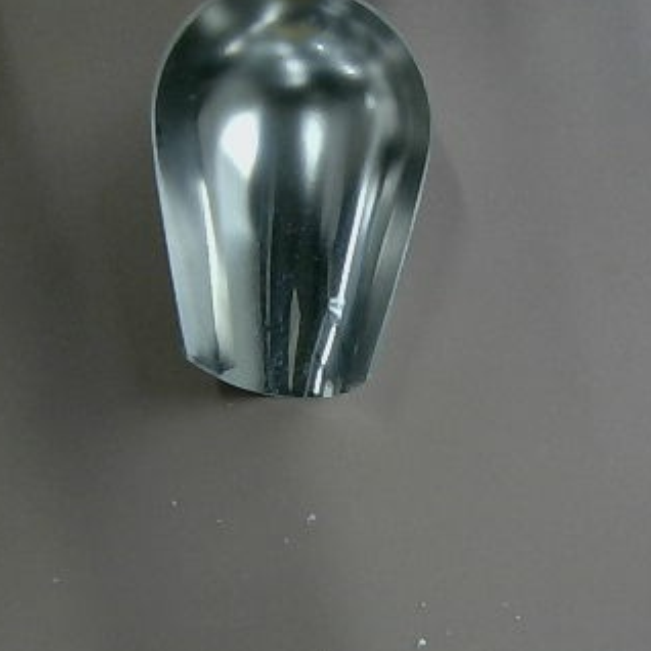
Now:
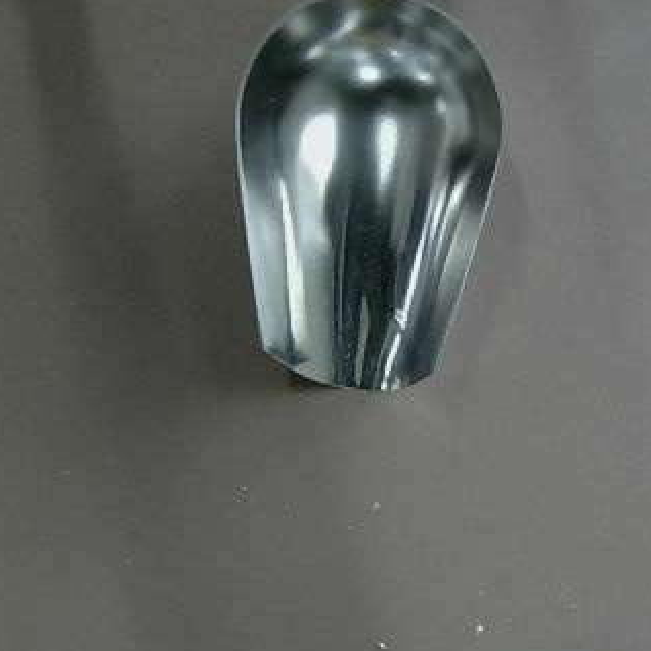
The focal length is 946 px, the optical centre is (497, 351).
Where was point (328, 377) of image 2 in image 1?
[258, 385]
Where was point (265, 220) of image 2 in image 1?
[185, 222]
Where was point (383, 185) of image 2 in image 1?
[311, 184]
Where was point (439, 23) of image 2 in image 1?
[363, 15]
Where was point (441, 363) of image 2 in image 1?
[375, 368]
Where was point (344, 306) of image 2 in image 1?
[273, 310]
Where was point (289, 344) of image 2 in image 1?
[215, 353]
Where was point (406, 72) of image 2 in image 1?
[332, 66]
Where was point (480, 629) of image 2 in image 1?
[422, 642]
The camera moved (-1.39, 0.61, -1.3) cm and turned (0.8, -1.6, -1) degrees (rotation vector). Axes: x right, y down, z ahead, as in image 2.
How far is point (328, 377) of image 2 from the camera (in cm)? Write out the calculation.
Same point in image 1: (258, 385)
Lens distortion: small
With the camera's turn undone = (258, 385) rotated by (-0.8, 1.6, 1) degrees = (285, 394)
Disparity in x = 285 - 328 = -43 px
Pixels from centre = 285 - 497 = -212 px
Depth = (focal length × move right - pixels from centre × move ahead) / disparity = (946 × (-1.39) - (-212) × (-1.3)) / (-43) = (-1314.94 - 275.6) / (-43) = -1590.54 / (-43) = 37.0 cm
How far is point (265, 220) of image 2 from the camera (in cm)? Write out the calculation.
Same point in image 1: (185, 222)
Lens distortion: small
With the camera's turn undone = (185, 222) rotated by (-0.8, 1.6, 1) degrees = (217, 231)
Disparity in x = 217 - 265 = -48 px
Pixels from centre = 217 - 497 = -280 px
Depth = (focal length × move right - pixels from centre × move ahead) / disparity = (946 × (-1.39) - (-280) × (-1.3)) / (-48) = (-1314.94 - 364) / (-48) = -1678.94 / (-48) = 35.0 cm
